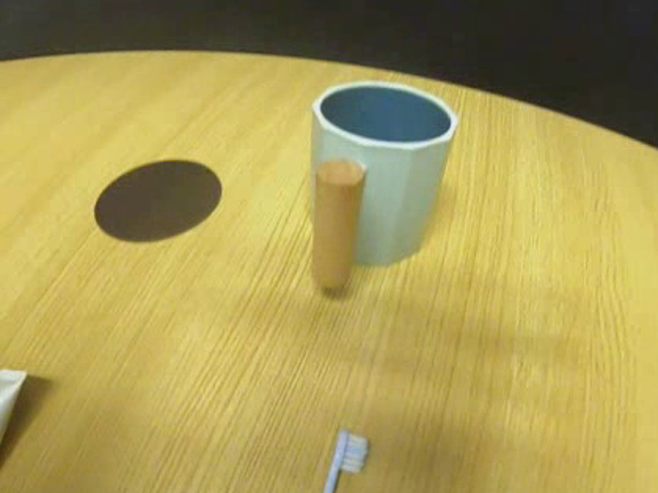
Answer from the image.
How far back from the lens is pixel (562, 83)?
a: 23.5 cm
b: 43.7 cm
b
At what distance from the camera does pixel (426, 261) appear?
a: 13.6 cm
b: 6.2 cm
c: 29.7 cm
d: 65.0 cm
c
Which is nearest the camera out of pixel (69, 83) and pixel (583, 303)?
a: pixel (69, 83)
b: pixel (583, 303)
b
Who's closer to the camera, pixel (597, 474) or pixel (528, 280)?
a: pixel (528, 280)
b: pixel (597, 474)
b
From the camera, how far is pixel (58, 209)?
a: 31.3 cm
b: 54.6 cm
a
